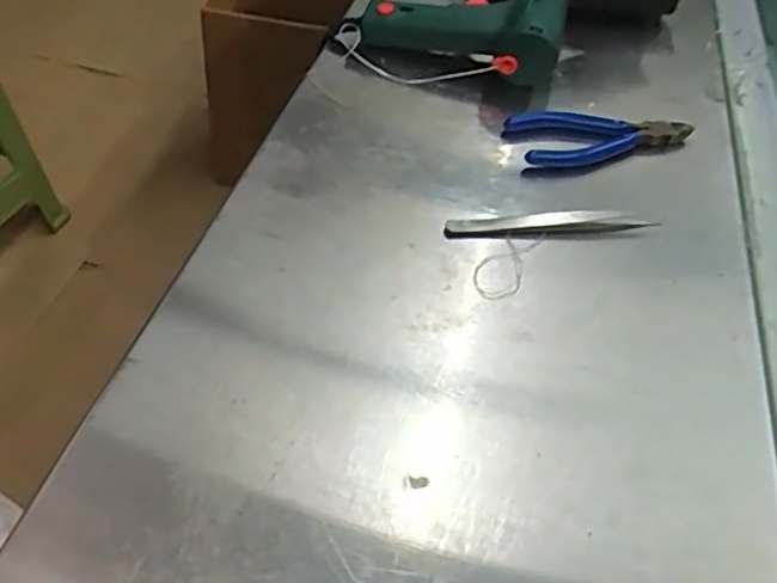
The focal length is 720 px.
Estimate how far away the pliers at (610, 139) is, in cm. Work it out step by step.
Opposite edges: (501, 135), (690, 135)
True size across the view: about 12.9 cm
Size in the image = 690 - 501 = 189 px
Distance = focal length * true size / size in the image = 720 * 12.9 / 189 = 49.1 cm
